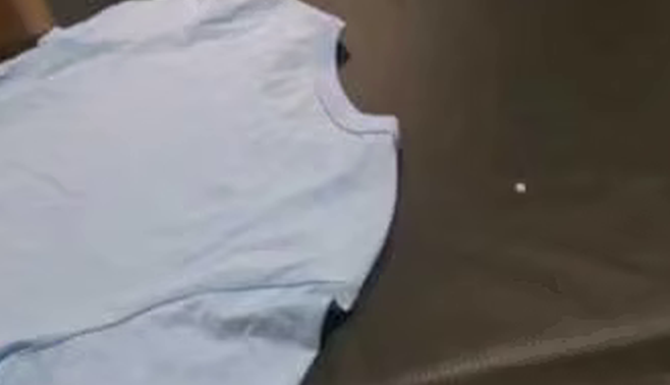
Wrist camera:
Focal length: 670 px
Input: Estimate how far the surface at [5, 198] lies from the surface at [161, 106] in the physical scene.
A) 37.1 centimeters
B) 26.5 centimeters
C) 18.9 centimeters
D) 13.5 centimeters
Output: D
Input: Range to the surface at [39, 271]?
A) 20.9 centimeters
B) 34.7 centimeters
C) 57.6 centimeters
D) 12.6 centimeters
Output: B
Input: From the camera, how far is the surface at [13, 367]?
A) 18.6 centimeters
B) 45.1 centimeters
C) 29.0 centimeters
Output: C
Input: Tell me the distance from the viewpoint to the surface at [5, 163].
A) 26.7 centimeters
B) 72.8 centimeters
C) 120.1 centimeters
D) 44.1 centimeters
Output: D
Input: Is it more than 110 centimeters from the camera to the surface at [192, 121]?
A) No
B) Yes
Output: A
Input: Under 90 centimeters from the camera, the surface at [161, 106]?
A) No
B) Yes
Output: B
